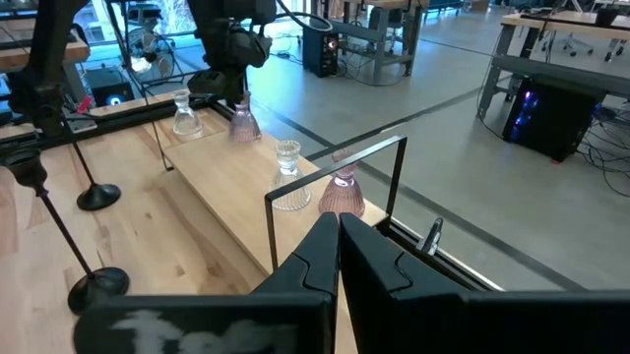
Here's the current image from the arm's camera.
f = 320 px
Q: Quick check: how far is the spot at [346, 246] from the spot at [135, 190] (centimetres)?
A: 59.8
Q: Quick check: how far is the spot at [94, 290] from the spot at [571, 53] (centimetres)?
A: 397.6
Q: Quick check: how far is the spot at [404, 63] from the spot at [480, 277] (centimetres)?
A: 405.4
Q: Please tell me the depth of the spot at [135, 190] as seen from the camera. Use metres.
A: 0.586
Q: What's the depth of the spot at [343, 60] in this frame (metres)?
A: 4.051
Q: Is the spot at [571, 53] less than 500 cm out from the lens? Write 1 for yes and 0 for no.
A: 1
